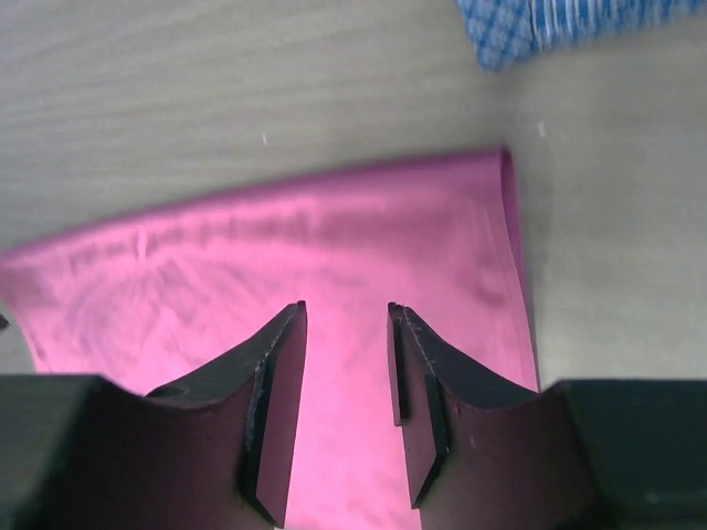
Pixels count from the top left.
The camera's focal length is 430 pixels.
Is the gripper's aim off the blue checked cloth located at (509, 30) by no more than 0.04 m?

No

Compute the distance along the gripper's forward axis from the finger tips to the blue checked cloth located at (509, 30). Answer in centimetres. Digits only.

9.1

